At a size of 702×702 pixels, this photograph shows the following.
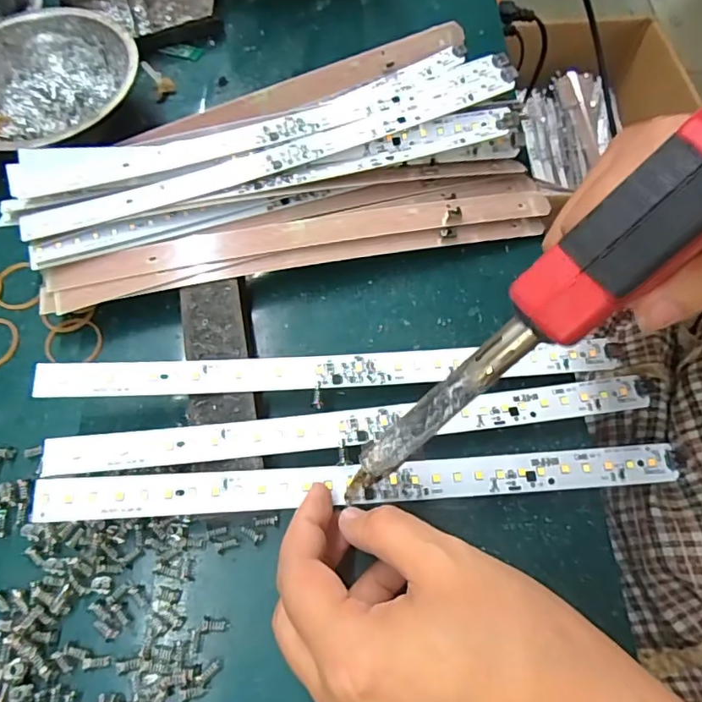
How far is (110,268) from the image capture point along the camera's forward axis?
0.287 meters

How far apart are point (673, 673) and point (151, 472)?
0.265 m

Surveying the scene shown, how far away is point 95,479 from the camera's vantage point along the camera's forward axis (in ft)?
0.738

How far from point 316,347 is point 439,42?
0.240 metres

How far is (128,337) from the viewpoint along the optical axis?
297 mm

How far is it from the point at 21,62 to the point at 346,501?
15.09 inches

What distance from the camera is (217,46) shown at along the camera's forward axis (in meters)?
0.401

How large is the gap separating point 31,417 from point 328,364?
15.8 cm

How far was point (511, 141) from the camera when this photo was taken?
1.059 ft

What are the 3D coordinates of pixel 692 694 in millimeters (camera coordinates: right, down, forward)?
(160, 162, 258)

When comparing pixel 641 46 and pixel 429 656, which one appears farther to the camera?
pixel 641 46

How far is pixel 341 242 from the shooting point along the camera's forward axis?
0.297m

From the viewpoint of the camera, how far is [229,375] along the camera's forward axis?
0.262 m

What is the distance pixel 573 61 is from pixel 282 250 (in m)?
0.970

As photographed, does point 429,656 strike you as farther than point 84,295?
No

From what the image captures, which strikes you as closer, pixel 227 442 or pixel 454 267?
pixel 227 442

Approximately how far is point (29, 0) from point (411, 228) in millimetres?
395

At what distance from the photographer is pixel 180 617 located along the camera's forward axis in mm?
231

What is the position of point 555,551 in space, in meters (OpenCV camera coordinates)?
(0.092, 0.091, 0.246)

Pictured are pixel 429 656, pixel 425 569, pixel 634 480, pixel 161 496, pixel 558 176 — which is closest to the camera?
pixel 429 656

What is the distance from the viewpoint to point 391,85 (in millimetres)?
370

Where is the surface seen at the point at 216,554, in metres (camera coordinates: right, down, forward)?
(-0.063, 0.094, 0.243)

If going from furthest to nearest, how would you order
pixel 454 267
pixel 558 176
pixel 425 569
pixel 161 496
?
1. pixel 558 176
2. pixel 454 267
3. pixel 161 496
4. pixel 425 569
